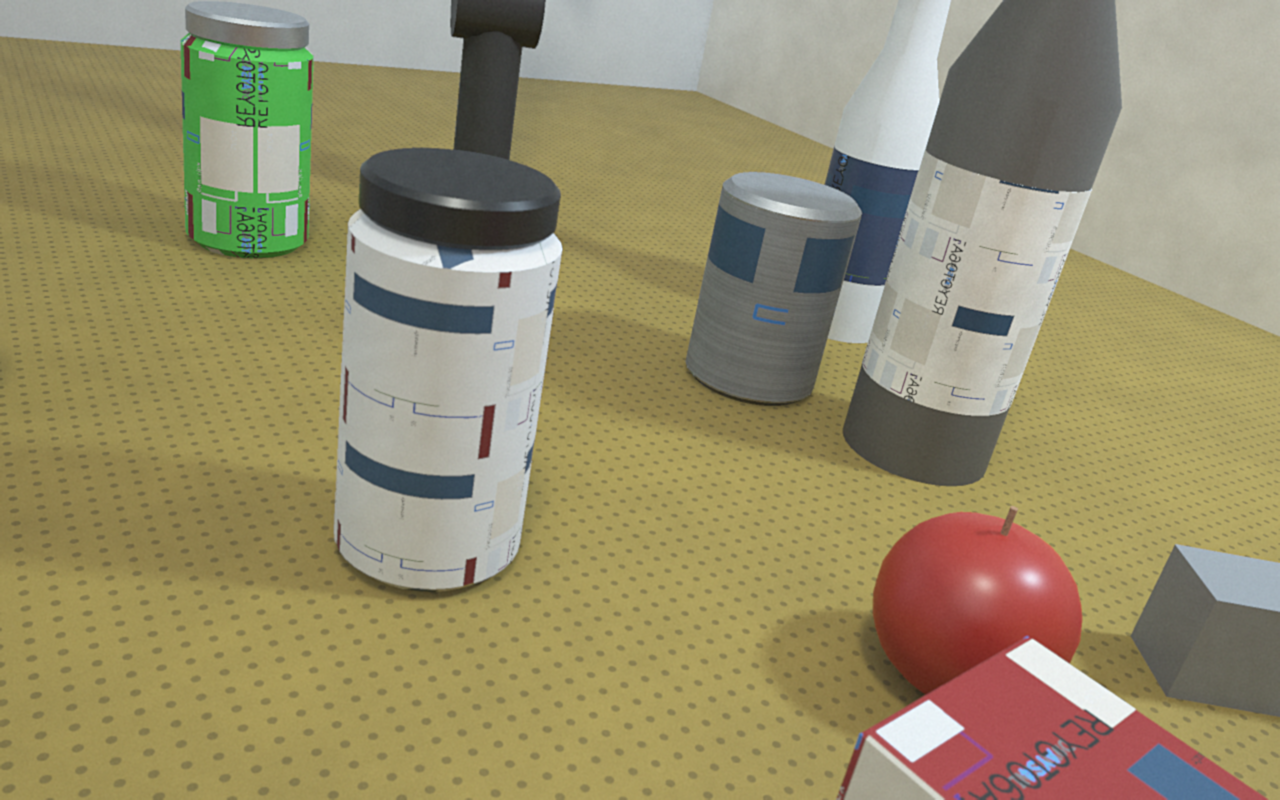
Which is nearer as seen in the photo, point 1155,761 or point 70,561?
point 1155,761

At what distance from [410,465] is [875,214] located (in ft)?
1.270

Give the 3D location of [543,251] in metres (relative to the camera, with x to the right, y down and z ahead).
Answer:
(-0.030, -0.047, 0.318)

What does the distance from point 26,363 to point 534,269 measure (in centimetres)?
28.0

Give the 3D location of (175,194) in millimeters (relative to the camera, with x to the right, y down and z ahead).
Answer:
(-316, -140, 686)

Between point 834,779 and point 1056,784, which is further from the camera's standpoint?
point 834,779

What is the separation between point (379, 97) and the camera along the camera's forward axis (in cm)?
107.2

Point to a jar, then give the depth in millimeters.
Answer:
(442, 363), 311 millimeters

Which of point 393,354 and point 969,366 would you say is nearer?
point 393,354

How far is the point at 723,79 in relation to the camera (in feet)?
4.690

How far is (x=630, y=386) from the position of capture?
21.18 inches

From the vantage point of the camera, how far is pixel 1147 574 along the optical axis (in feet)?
1.492

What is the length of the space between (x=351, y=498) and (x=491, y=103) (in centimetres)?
43.6

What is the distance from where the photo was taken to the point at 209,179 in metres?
0.579

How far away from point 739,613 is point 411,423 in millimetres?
143

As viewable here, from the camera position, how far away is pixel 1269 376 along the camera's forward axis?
74.3cm

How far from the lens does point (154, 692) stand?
0.295 metres

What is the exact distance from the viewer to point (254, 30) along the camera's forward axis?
54.8 centimetres
